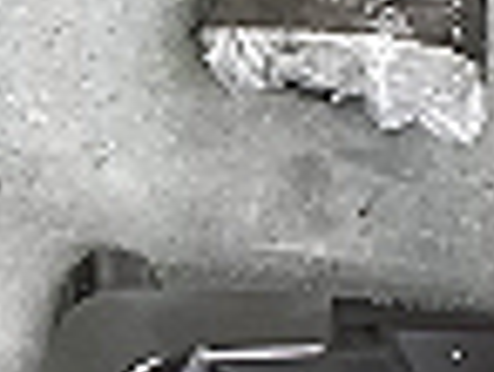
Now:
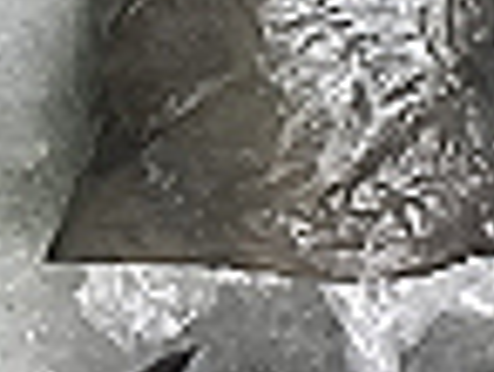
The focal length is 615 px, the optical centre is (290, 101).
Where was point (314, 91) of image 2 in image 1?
out of view
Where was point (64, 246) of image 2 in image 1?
[207, 18]
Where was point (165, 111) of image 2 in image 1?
out of view
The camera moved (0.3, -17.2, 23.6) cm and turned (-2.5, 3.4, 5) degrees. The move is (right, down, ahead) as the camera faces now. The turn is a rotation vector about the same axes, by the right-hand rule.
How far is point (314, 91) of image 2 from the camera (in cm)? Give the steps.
In image 1: out of view, so can't triangulate
Estimated depth: about 29.8 cm
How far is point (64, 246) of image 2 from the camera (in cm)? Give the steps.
In image 1: (207, 18)
Lens distortion: small
Without the rotation = (207, 18) rotated by (2.5, -3.4, -5) degrees = (161, -1)
Parallax in y = -1 - 246 = -247 px
Pixels from centre = -1 - 101 = -102 px
Depth = (focal length * move down - pixels from centre * move ahead) / parallax = (615 * (-17.2) - (-102) * 23.6) / (-247) = (-10578 - (-2407.2)) / (-247) = -8170.8 / (-247) = 33.1 cm
